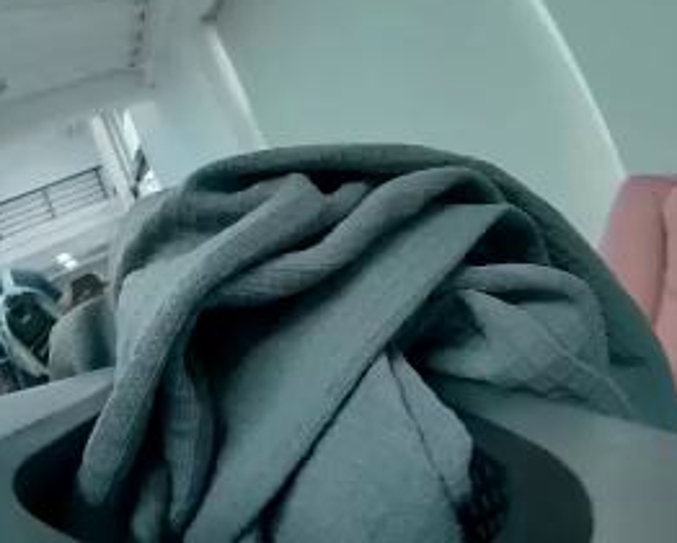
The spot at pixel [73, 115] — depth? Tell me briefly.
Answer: Approximately 226.5cm.
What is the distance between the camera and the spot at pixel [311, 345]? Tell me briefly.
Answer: Around 8.7cm.
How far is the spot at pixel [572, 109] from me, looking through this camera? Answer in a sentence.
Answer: The camera is 104.6cm from the spot at pixel [572, 109].
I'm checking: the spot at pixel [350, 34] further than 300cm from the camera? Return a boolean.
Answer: False
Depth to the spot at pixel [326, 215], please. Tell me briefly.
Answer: 9.2cm, roughly.
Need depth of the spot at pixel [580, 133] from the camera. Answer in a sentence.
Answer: That's 107.1cm.
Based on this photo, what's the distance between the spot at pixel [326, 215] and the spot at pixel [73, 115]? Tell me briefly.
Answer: Around 307.4cm.
